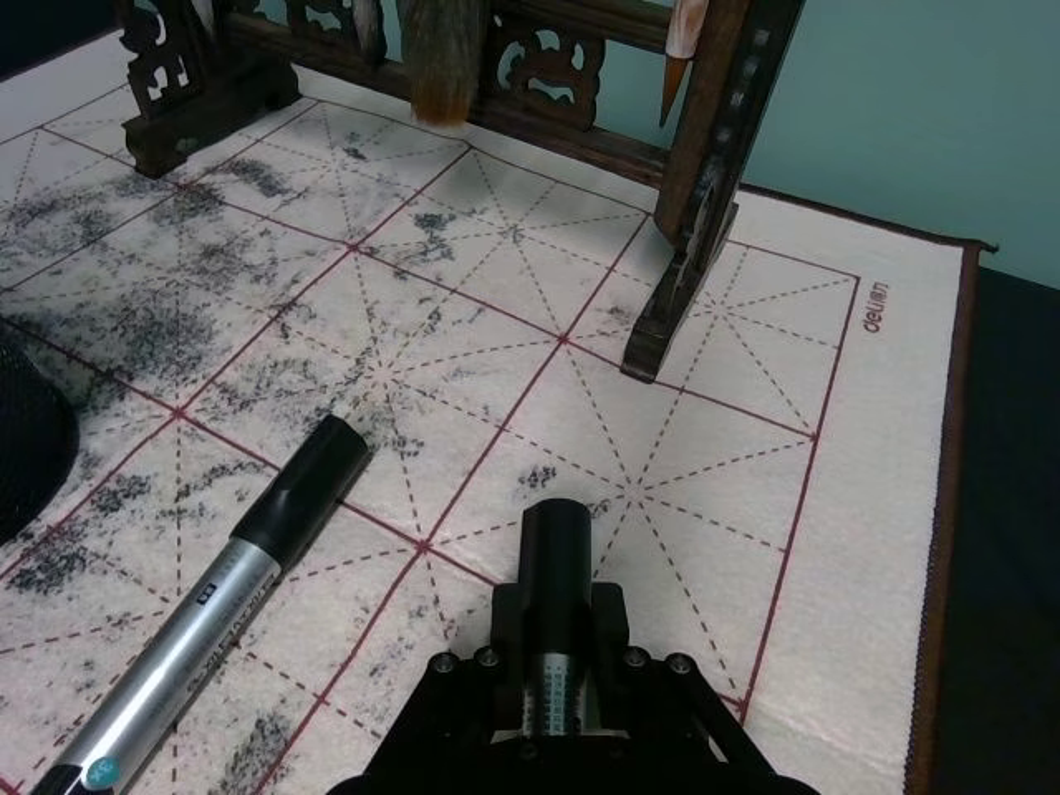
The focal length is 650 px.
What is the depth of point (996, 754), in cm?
16.6
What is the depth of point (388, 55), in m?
0.279
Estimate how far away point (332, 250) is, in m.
0.278
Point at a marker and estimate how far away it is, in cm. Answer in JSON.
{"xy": [108, 752], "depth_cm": 14.6}
